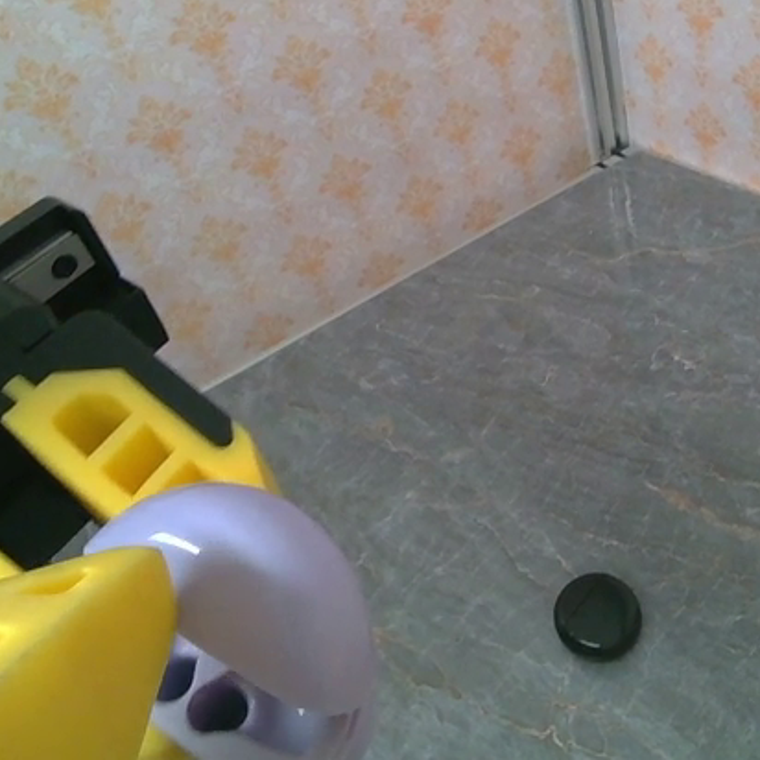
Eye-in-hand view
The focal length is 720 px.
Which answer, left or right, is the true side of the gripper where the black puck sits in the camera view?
Right.
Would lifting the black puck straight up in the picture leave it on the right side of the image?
Yes.
